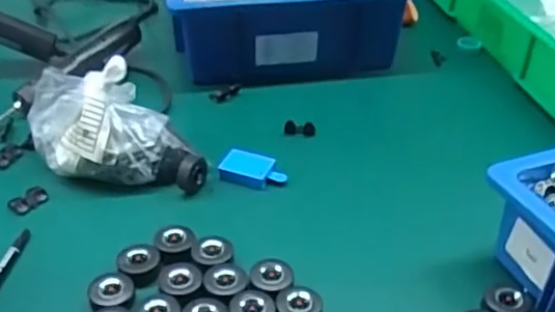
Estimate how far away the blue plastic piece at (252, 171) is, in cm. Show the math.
Endpoints: (219, 163), (287, 180)
Actual span ≈ 7.5 cm
Span in pixels = √((287 - 219)² + (180 - 163)²) = 70 px
Focal length ≈ 600 px
Depth = focal length · actual span / span in pixels = 600 · 7.5 / 70 = 64.3 cm
